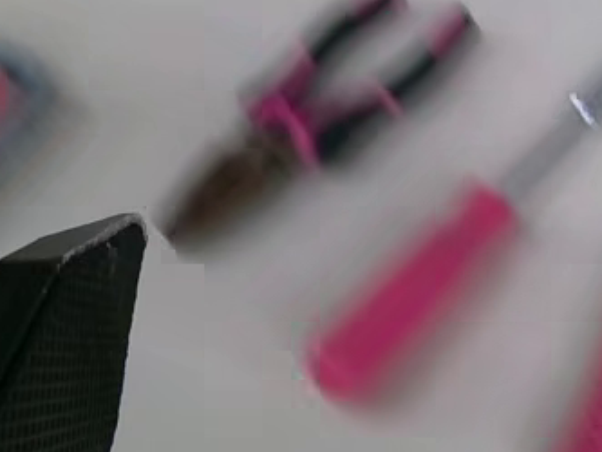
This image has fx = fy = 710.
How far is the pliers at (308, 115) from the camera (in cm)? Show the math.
True size ≈ 4.4 cm
Endpoints: (272, 79), (347, 155)
Apparent size = sqrt((347 - 272)^2 + (155 - 79)^2) = 107 px
Depth = focal length * true size / apparent size = 710 * 4.4 / 107 = 29.2 cm
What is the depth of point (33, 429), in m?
0.065
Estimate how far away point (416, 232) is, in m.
0.250
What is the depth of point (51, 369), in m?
0.069
